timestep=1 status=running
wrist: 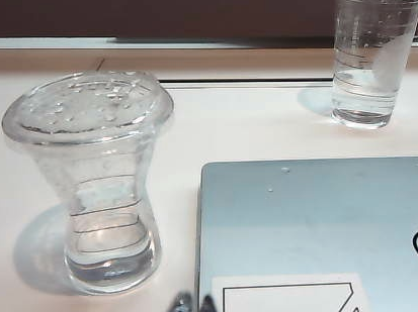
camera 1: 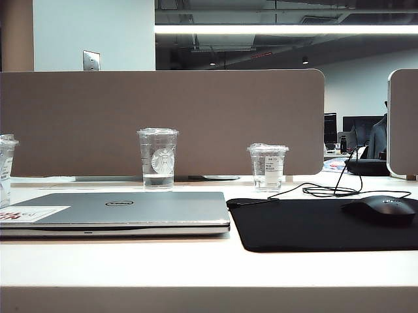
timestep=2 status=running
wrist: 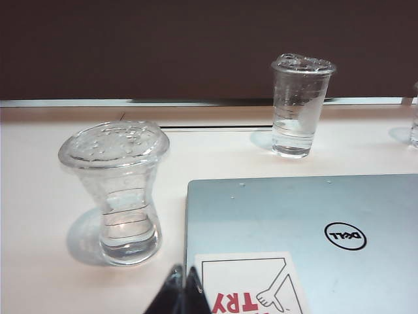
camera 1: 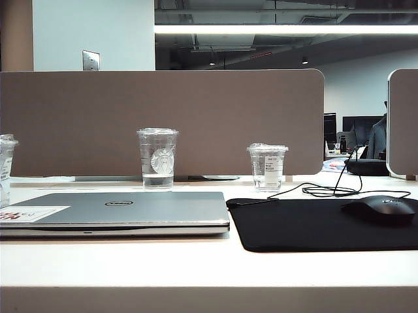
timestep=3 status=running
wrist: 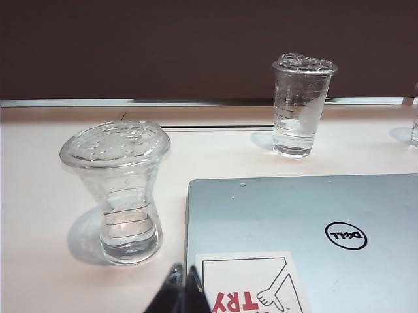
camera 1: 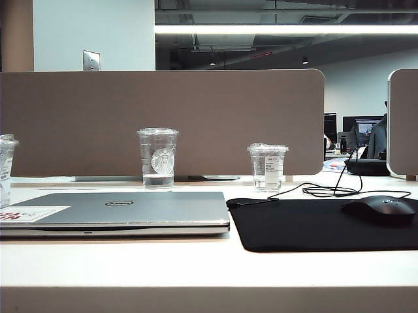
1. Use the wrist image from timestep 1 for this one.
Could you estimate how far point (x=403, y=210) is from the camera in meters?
About 0.335 m.
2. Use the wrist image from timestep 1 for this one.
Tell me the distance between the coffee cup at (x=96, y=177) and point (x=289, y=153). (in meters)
About 0.239 m.
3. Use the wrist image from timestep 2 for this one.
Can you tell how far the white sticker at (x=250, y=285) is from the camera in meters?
About 0.253 m.
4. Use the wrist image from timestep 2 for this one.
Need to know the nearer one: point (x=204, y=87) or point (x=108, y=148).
Point (x=108, y=148).
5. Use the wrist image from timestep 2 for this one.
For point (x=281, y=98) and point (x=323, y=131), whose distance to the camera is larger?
Point (x=323, y=131).
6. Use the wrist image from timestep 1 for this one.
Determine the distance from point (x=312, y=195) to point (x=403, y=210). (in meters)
About 0.067 m.
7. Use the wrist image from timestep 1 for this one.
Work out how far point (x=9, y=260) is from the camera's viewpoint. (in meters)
About 0.337 m.
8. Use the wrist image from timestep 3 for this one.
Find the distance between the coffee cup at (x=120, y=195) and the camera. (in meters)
About 0.250 m.
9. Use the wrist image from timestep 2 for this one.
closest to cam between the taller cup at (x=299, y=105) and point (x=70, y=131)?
The taller cup at (x=299, y=105).
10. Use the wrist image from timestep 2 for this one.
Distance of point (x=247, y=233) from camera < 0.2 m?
No.
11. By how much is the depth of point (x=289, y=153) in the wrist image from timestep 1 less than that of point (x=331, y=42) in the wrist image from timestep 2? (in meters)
0.209 m.
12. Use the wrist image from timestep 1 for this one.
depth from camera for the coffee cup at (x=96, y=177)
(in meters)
About 0.251 m.
